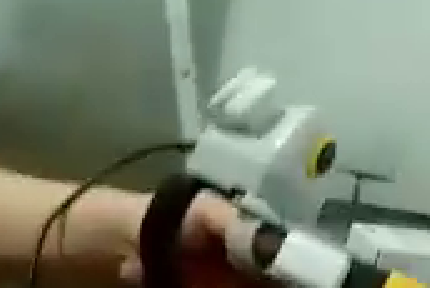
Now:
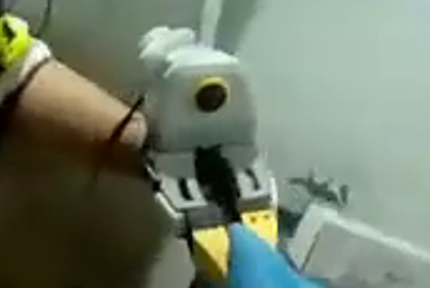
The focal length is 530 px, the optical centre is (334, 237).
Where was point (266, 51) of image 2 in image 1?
[258, 37]
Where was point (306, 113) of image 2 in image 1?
[324, 102]
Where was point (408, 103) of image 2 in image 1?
out of view
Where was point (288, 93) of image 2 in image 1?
[296, 83]
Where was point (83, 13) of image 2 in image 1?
[33, 55]
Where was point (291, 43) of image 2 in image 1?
[284, 23]
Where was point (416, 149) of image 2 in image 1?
out of view
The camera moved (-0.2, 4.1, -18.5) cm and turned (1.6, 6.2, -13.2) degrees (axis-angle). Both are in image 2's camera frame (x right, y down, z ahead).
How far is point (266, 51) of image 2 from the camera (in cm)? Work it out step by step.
In image 1: (258, 37)
Lens distortion: too large to triangulate
Depth by eye ≈ 90.6 cm
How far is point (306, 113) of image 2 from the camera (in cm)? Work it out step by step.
In image 1: (324, 102)
Lens distortion: small
Without the rotation = (324, 102) rotated by (-1.6, -6.2, 13.2) degrees = (297, 112)
Parallax in x = 297 − 306 = -9 px, too small to triangulate
Depth by eye ≈ 94.5 cm
